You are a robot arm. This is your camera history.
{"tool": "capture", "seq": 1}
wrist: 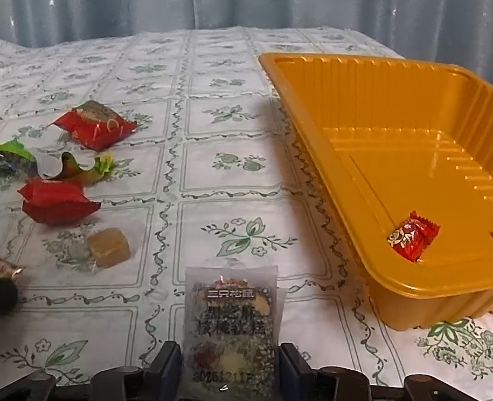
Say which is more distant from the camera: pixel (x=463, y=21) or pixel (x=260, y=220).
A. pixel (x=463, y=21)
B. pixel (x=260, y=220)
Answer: A.
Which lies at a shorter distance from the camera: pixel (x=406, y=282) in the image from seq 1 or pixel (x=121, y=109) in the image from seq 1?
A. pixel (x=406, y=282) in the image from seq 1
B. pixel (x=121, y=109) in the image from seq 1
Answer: A.
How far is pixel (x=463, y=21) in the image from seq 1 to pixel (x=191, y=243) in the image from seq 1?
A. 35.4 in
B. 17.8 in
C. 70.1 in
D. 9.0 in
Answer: A.
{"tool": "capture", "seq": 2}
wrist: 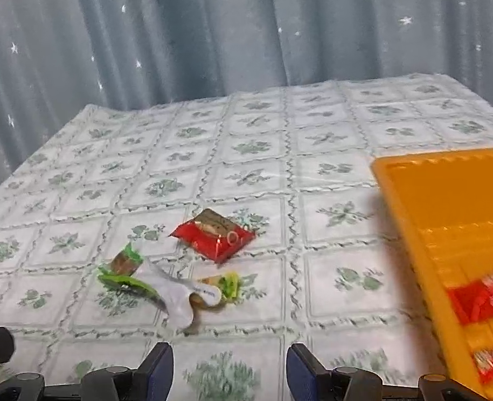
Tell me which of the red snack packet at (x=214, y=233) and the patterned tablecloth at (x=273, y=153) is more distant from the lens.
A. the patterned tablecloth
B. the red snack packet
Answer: A.
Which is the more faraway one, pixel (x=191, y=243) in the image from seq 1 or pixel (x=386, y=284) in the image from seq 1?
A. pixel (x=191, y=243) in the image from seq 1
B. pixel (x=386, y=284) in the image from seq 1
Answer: A.
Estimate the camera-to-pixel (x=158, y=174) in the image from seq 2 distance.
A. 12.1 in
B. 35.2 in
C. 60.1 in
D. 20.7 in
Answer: D.
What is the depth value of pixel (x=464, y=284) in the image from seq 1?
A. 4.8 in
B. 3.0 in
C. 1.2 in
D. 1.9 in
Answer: A.
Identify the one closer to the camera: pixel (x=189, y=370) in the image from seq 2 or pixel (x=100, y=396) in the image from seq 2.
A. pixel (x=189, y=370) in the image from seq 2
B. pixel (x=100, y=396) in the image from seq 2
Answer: B.
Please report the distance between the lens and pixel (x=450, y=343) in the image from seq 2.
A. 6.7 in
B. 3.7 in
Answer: A.
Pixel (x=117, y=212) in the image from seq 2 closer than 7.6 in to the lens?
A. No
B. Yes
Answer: A.
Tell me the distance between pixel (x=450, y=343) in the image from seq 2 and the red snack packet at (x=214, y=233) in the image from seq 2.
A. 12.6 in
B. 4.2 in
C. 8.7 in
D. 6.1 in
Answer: C.
